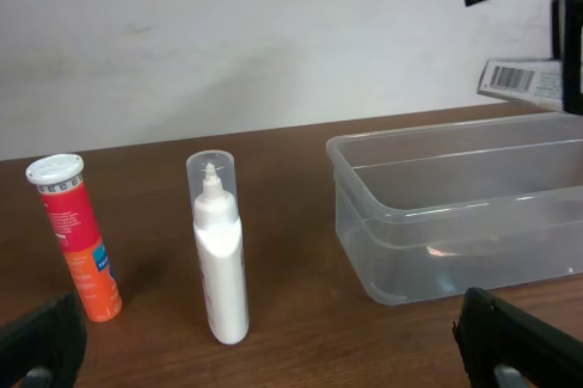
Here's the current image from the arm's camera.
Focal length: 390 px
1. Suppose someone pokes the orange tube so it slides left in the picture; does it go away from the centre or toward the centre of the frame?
away from the centre
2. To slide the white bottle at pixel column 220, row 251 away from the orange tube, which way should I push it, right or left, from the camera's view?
right
